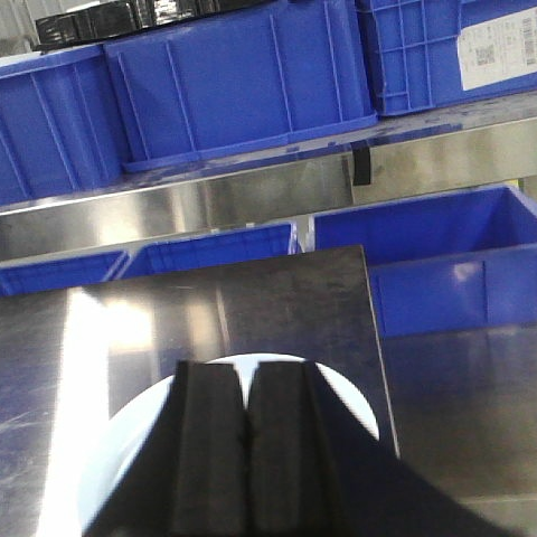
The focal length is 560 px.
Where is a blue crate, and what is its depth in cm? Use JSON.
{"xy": [266, 75], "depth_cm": 75.2}
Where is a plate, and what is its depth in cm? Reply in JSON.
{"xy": [116, 448], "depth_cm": 37.2}
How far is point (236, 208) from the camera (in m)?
0.62
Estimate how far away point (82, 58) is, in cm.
70.1
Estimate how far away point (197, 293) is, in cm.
58.8
